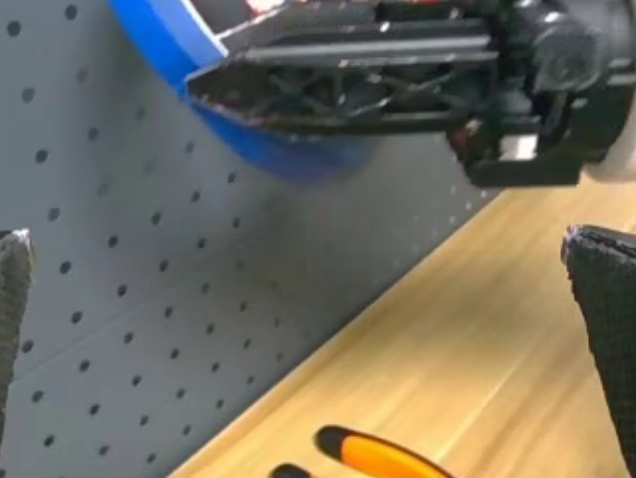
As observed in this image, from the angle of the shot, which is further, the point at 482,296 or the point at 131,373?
the point at 482,296

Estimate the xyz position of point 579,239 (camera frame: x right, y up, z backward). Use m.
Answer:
(0.033, 0.000, -0.103)

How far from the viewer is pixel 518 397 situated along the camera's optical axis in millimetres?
422

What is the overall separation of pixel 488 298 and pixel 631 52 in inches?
12.36

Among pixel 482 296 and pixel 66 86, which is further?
pixel 482 296

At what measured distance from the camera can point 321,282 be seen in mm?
454

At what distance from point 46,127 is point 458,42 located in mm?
157

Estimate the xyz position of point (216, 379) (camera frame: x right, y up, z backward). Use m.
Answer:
(-0.053, -0.072, -0.403)

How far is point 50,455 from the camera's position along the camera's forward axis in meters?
0.329

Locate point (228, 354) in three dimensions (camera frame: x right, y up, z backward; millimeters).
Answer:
(-47, -59, -405)

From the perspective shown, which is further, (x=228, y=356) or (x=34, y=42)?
(x=228, y=356)

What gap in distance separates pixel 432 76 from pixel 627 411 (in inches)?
4.42

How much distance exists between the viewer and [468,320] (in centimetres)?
47.7

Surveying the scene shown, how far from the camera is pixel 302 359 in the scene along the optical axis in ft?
1.492

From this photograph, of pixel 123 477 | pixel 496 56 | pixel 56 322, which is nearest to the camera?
pixel 496 56

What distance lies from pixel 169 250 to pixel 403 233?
0.213m

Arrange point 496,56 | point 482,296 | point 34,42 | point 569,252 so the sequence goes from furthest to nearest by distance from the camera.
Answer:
point 482,296 → point 34,42 → point 496,56 → point 569,252

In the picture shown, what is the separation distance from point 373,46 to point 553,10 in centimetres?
4.2

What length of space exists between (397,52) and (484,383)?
0.917 feet

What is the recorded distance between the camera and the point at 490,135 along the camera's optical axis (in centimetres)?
20.3

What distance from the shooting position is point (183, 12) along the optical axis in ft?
0.686

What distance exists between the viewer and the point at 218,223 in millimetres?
370

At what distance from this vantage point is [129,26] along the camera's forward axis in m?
0.207
